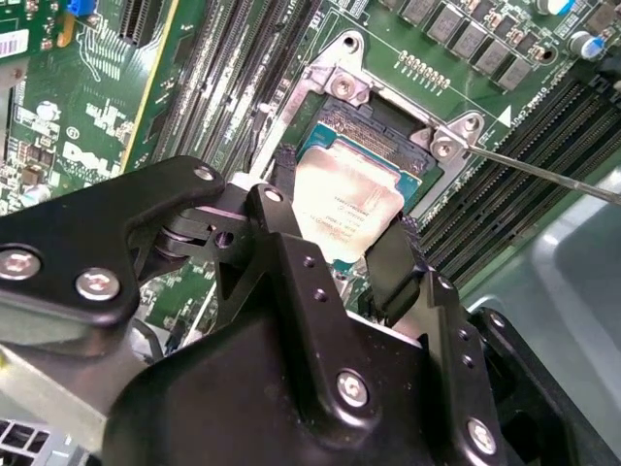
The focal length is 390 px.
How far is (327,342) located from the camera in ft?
0.222

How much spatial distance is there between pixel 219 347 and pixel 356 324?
3.3 cm

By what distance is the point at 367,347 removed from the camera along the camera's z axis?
82mm

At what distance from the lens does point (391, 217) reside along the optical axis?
0.488 feet

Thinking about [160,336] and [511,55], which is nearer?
[511,55]

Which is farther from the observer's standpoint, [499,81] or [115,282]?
[499,81]

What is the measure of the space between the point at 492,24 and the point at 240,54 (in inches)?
3.43

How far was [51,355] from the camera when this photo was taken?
5.8 centimetres

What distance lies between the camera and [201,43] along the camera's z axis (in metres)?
0.136

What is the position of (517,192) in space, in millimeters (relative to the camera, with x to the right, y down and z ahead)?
(89, -16, 163)

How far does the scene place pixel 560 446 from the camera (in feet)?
0.262

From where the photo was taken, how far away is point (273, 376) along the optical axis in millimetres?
65

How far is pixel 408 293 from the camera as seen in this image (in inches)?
4.86

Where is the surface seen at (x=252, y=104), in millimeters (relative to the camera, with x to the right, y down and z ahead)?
(-22, -49, 148)

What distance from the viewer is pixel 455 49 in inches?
5.07

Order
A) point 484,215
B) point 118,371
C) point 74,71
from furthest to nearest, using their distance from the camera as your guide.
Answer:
point 484,215 > point 74,71 > point 118,371

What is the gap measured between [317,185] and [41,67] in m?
0.116

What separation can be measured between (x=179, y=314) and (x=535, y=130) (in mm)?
200

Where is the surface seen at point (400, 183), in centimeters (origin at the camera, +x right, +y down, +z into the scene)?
(3.5, -1.8, 14.6)

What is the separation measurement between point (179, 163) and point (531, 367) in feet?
0.348

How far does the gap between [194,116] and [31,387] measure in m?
0.116

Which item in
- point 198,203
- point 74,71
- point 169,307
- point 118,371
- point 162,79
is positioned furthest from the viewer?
point 169,307

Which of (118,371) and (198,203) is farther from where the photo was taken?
(198,203)
